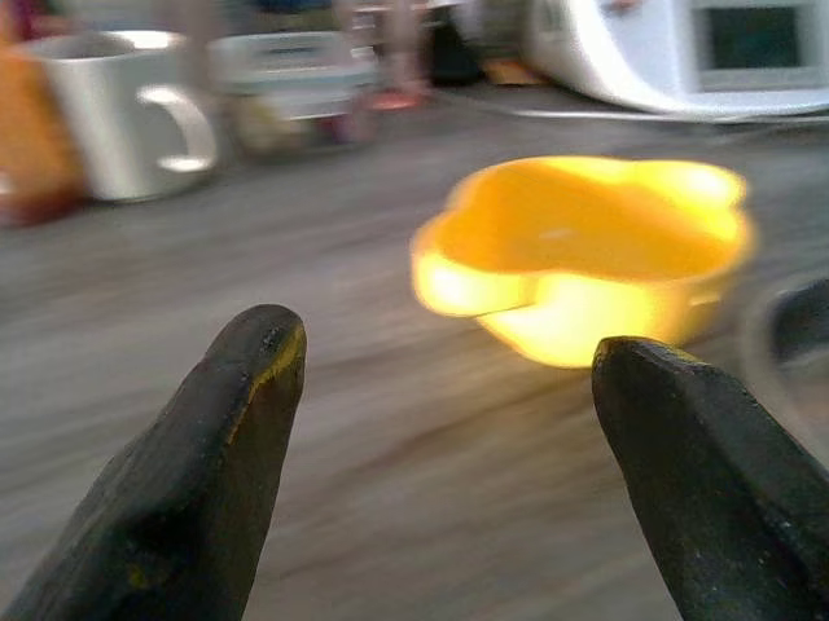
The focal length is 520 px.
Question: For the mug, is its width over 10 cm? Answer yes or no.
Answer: no

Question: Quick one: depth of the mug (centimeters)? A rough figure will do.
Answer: roughly 29 cm

